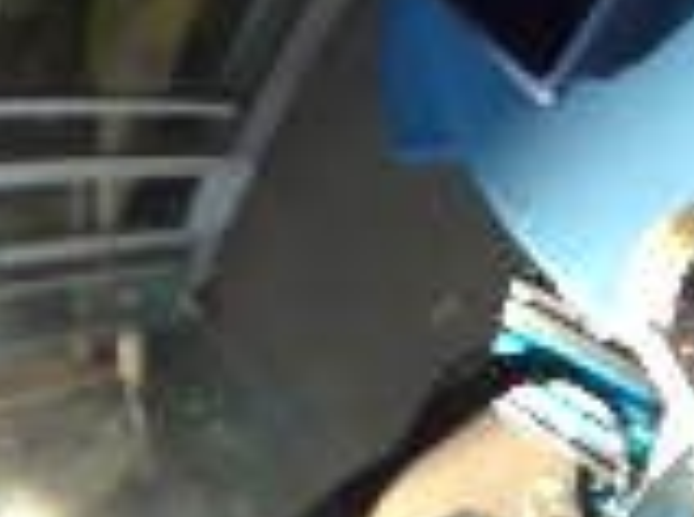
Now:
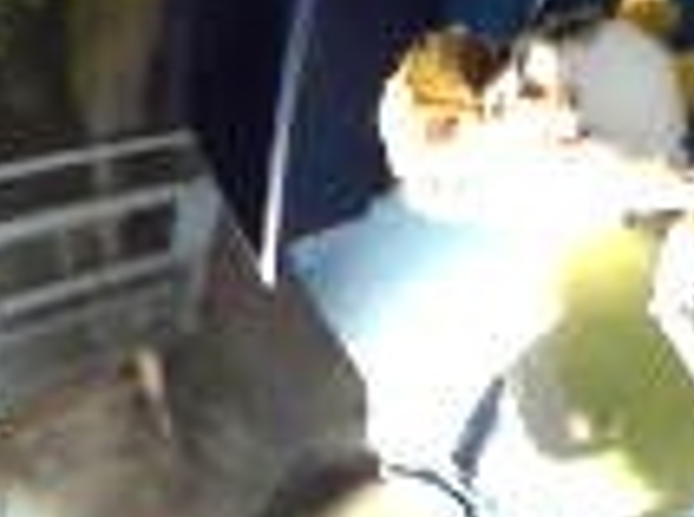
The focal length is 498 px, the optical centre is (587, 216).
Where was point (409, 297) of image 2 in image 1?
[641, 159]
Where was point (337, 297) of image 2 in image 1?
[526, 180]
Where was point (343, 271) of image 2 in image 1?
[547, 149]
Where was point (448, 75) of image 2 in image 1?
out of view
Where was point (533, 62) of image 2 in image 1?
out of view
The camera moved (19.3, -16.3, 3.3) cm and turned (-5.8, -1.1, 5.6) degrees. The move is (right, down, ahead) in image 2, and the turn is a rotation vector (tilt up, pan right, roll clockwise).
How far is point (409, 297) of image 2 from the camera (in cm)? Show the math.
In image 1: (641, 159)
Lens distortion: too large to triangulate
Depth by eye ~ 38.9 cm
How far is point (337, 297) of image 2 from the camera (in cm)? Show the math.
In image 1: (526, 180)
Lens distortion: too large to triangulate
Depth by eye ~ 46.5 cm
